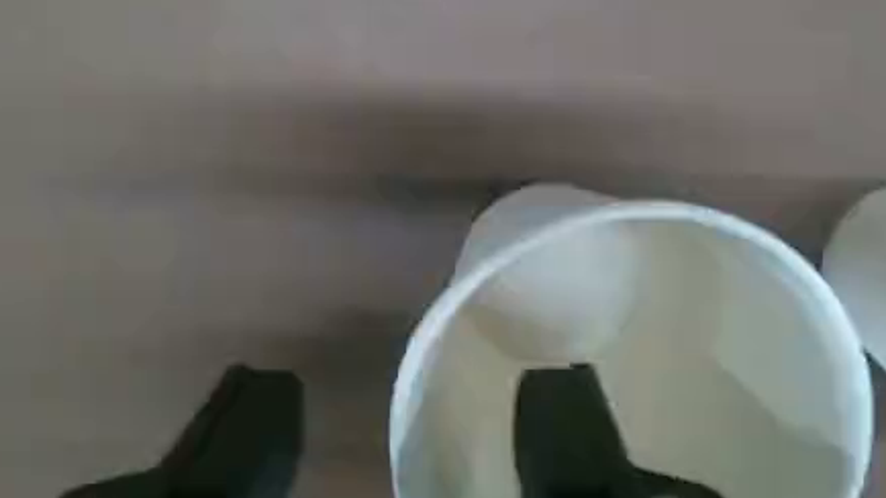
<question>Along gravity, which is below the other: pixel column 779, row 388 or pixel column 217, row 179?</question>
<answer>pixel column 217, row 179</answer>
